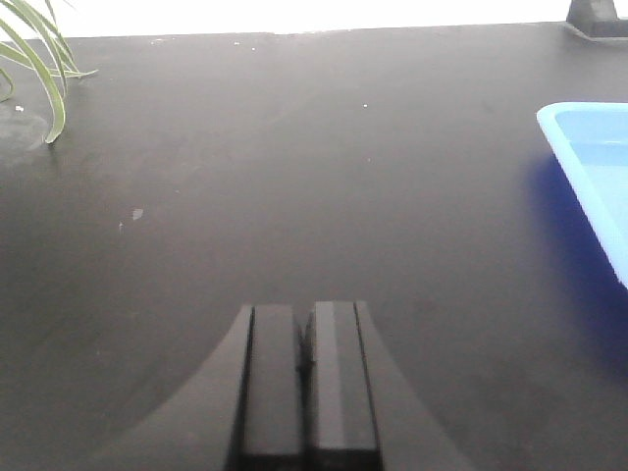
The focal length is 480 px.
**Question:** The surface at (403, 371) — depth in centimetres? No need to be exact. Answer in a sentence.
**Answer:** The distance between the lens and the surface at (403, 371) is 26 centimetres.

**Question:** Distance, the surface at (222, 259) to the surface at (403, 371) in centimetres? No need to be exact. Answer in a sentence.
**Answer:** The estimated distance from the surface at (403, 371) to the surface at (222, 259) is 15 centimetres.

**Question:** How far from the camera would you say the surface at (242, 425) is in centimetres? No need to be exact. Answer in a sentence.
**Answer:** The camera is separated from the surface at (242, 425) by 8 centimetres.

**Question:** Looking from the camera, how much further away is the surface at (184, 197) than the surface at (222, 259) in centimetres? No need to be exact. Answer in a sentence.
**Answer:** The additional distance from the camera to the surface at (184, 197), beyond the surface at (222, 259), is 6 centimetres.

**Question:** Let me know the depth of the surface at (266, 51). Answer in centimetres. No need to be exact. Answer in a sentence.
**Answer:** The depth of the surface at (266, 51) is 69 centimetres.

